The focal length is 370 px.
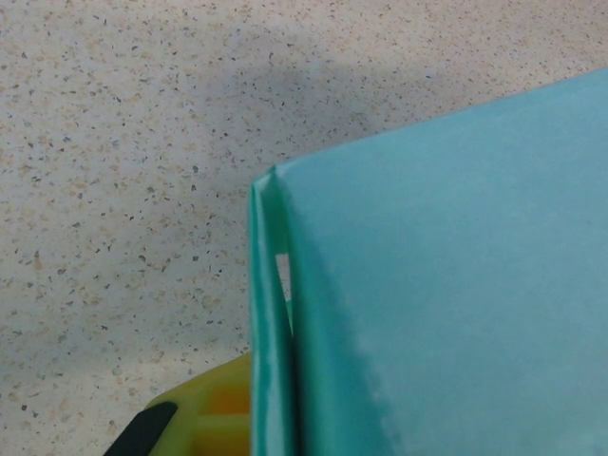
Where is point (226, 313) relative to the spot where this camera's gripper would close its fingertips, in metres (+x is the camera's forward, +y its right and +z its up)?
(0.093, -0.040, -0.009)

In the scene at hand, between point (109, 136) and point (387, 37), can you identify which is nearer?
point (109, 136)

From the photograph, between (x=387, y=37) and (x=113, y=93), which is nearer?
(x=113, y=93)

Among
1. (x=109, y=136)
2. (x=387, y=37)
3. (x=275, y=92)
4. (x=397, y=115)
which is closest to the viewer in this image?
(x=109, y=136)

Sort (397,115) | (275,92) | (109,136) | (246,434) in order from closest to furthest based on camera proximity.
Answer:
(246,434) → (109,136) → (275,92) → (397,115)

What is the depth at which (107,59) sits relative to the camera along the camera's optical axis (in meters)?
0.220

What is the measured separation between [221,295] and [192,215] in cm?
4.7

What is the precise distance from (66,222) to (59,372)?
7.0 centimetres

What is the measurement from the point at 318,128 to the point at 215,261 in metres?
0.110

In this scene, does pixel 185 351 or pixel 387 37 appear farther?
pixel 387 37

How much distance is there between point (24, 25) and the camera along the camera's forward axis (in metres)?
0.214

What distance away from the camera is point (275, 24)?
26.5cm

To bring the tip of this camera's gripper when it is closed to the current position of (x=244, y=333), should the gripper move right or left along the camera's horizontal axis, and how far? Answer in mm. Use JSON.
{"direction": "left", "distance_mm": 31}

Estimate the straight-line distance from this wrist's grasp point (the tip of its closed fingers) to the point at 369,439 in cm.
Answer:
3.7

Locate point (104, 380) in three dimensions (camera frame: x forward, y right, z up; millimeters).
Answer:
(163, -88, -68)

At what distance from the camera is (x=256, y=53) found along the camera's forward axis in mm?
251

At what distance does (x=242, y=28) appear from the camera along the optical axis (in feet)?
0.839

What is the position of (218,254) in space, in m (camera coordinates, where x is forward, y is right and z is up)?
(0.195, -0.045, -0.014)

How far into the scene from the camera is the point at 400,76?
27.8 centimetres

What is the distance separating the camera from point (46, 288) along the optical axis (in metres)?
0.169

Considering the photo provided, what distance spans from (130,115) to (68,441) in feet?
0.538

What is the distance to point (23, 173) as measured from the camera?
0.185m

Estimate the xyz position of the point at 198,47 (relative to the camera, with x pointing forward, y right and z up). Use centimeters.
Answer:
(24.0, -6.9, 11.8)

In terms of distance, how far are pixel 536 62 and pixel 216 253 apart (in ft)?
1.085

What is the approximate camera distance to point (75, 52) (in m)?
0.216

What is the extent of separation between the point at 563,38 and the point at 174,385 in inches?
17.44

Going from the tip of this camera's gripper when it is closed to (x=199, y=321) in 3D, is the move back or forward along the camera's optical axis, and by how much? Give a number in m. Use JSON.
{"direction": "forward", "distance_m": 0.088}
